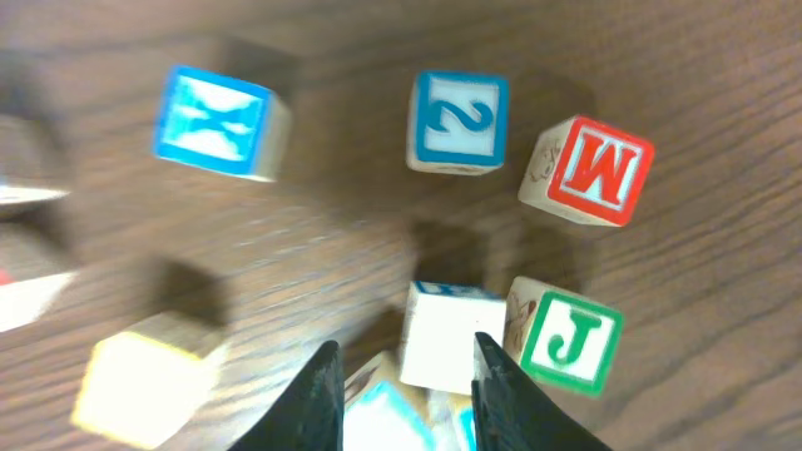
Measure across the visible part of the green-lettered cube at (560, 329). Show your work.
Physical size: about 3.1 cm
Edges: (543, 381), (572, 293)
Apparent size = sqrt((572 - 543)^2 + (381 - 293)^2) = 93 px
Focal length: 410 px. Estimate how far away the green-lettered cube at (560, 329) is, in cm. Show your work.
Depth = focal length * physical size / apparent size = 410 * 3.1 / 93 = 13.7 cm
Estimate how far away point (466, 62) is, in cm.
16.4
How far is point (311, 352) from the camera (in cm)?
16.4
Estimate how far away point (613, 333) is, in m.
0.137
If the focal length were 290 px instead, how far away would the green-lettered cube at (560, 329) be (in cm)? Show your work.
Depth = focal length * physical size / apparent size = 290 * 3.1 / 93 = 9.7 cm
